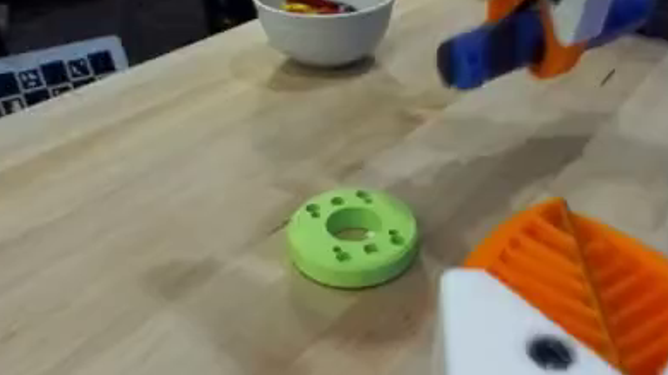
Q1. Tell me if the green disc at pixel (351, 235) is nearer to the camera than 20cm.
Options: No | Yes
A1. No

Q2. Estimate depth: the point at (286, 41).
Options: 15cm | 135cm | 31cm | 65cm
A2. 65cm

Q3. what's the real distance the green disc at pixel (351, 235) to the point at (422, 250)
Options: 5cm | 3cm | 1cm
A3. 5cm

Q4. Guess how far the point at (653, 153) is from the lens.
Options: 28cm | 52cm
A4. 52cm

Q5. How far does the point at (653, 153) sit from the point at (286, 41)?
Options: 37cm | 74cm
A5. 37cm

